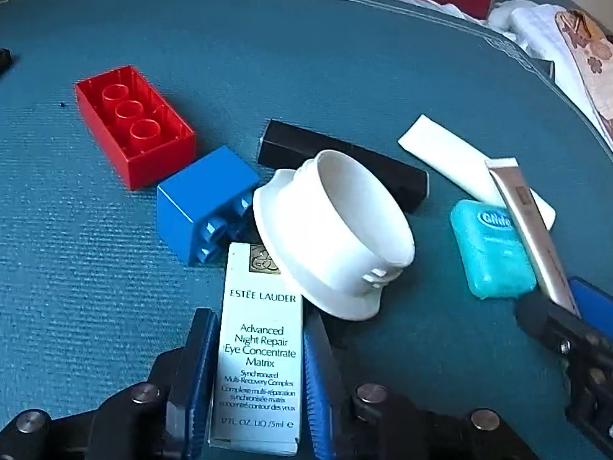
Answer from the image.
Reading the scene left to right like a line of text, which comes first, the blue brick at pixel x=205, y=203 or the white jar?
the blue brick
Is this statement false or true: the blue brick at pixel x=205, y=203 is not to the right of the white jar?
true
